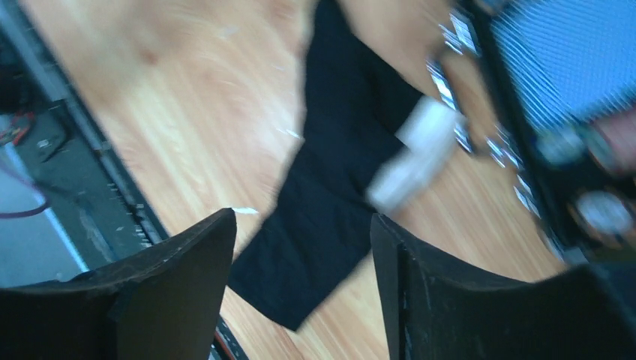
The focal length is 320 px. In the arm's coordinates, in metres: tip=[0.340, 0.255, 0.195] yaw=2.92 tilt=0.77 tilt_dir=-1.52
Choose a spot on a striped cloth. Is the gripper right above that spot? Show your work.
Striped cloth: pixel (566, 39)
Spot straight below the gripper: (351, 176)
Offset right in the image ~ 0.159 m
Offset up in the image ~ 0.107 m
Image right, in the arm's axes = (cos(yaw), sin(yaw)) = (cos(2.92), sin(2.92)) = (-0.976, 0.220)
Image up, in the arm's axes = (-sin(yaw), cos(yaw)) = (-0.220, -0.976)
Move = offset right * image right + offset up * image up = 0.159 * (-0.976, 0.220) + 0.107 * (-0.220, -0.976) = (-0.179, -0.069) m
Goal = tip + move = (0.340, 0.255) + (-0.179, -0.069) = (0.161, 0.186) m
Length of the move = sqrt((-0.179)**2 + (-0.069)**2) = 0.192 m
Lined up (within 0.02 m)? 0.192 >= 0.02, so no
